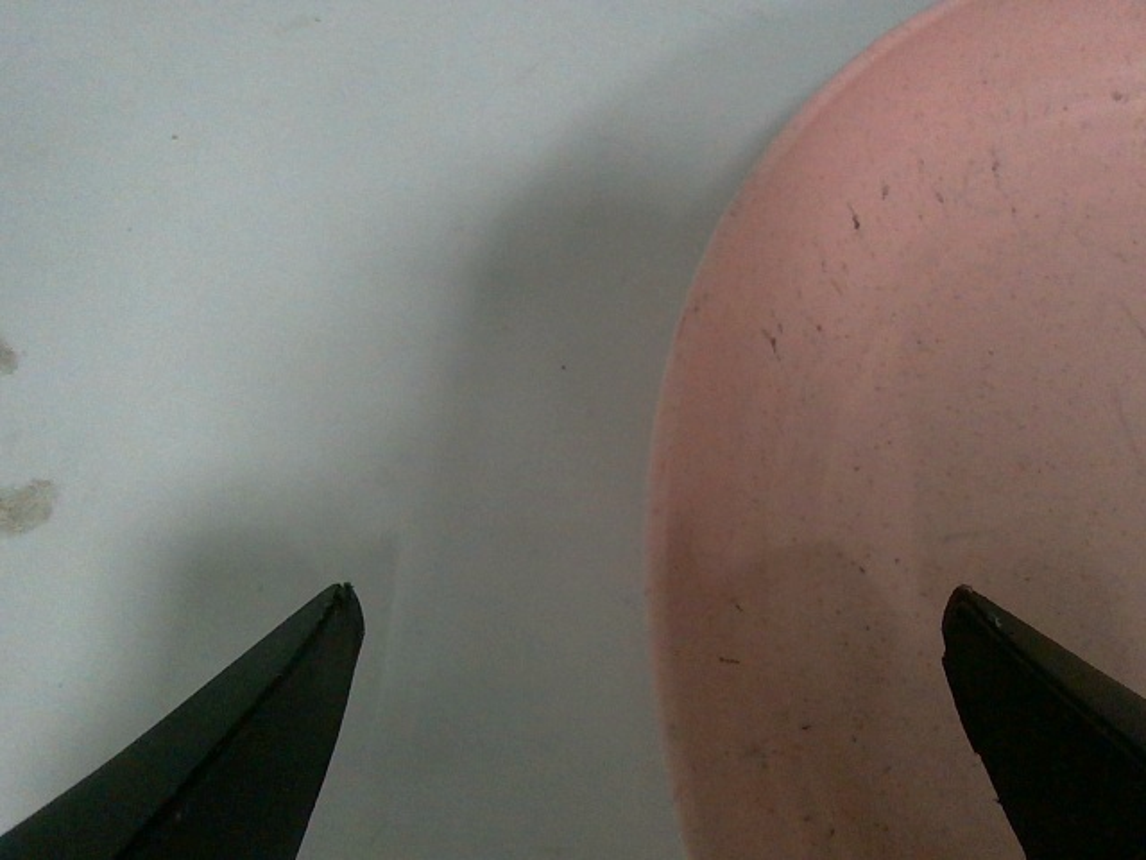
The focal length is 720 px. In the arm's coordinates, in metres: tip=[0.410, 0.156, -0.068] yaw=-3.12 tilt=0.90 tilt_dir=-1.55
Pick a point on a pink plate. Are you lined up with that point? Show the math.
Pink plate: at (901, 420)
Where the gripper would land if lowered straight down: (626, 606)
Error right in the picture: about 0.048 m
Error up in the picture: about 0.031 m
Picture right, in the arm's axes = (cos(yaw), sin(yaw)) = (cos(-3.12), sin(-3.12)) = (-1.000, -0.022)
Picture up, in the arm's axes = (-sin(yaw), cos(yaw)) = (0.022, -1.000)
Move = error right * picture right + error up * picture up = 0.048 * (-1.000, -0.022) + 0.031 * (0.022, -1.000) = (-0.047, -0.032) m
Target = tip + move = (0.410, 0.156) + (-0.047, -0.032) = (0.363, 0.124) m
Distance to move = sqrt((-0.047)^2 + (-0.032)^2) = 0.057 m
Lined up (within 0.02 m)? 0.057 >= 0.02, so no
